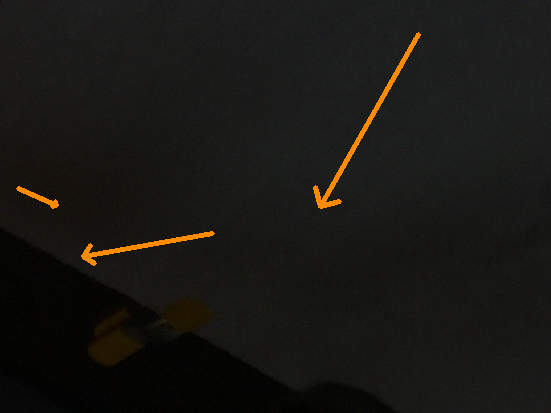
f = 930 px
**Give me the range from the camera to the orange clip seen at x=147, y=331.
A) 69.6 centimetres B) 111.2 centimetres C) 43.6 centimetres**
A

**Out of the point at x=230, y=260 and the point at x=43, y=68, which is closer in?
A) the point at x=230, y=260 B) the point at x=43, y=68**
B

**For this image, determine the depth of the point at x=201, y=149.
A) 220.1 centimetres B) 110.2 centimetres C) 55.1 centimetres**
C

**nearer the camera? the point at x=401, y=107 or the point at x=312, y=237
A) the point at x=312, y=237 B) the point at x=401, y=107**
B

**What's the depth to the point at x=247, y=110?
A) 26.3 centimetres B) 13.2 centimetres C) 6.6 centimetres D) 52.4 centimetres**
D

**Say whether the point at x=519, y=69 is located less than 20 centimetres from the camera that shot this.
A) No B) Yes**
A

